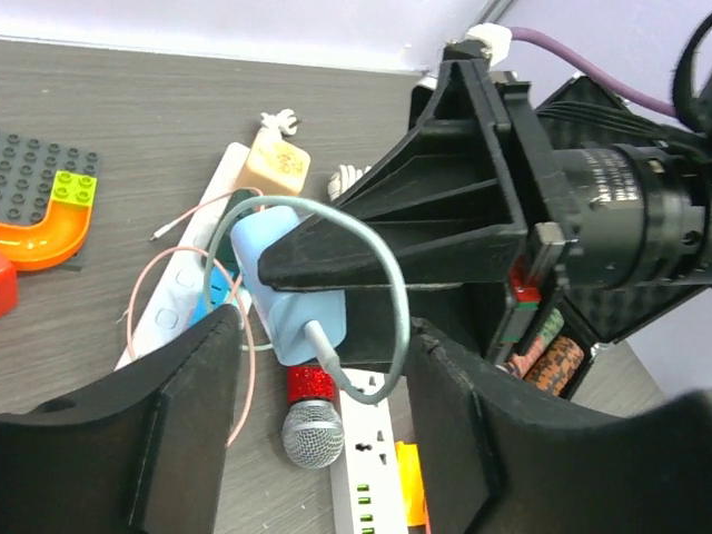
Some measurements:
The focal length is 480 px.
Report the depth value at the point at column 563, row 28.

0.797 m

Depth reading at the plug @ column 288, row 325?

0.157 m

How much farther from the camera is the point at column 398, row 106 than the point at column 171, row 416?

0.726 m

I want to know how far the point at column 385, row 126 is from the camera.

0.745 m

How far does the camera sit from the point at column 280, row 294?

0.154 m

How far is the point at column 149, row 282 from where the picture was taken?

0.416 m

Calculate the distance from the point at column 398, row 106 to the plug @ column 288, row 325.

0.709 m

